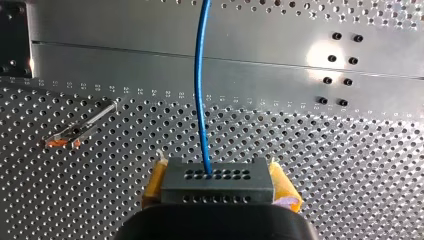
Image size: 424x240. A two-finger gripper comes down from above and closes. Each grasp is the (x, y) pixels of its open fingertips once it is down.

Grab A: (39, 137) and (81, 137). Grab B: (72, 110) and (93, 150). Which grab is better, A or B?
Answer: B

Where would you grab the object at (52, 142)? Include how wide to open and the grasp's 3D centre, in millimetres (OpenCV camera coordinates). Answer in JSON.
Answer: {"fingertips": [[66, 110], [82, 154]], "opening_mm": 54, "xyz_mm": [-159, 5, 347]}

